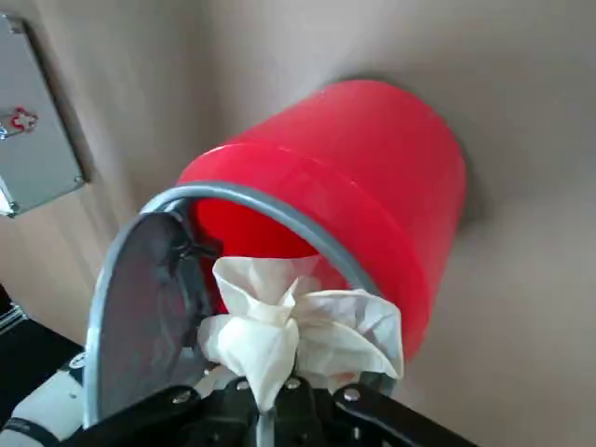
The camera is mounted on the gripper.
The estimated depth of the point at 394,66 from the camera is 11.7 in.
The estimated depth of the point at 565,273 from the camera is 12.4 in.
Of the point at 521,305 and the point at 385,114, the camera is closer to the point at 385,114.
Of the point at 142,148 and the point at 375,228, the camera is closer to the point at 375,228.
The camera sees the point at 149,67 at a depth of 16.5 in.
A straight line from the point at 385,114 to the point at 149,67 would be 12.4 in long.
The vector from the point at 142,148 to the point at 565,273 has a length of 20.0 in.
